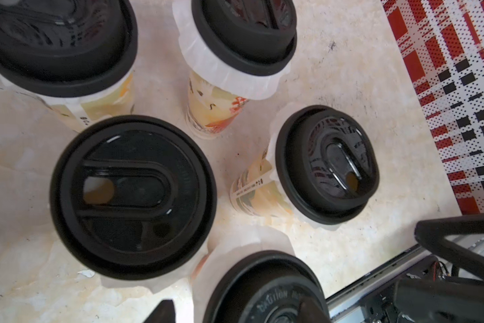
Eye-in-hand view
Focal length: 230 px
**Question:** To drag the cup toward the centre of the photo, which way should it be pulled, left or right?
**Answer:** Right.

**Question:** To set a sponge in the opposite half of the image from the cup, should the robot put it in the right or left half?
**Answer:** Right.

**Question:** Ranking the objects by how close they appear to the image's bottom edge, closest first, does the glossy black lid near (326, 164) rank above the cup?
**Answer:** Yes.

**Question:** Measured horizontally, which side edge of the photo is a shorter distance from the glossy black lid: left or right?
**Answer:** Right.

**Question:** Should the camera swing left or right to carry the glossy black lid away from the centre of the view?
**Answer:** Left.

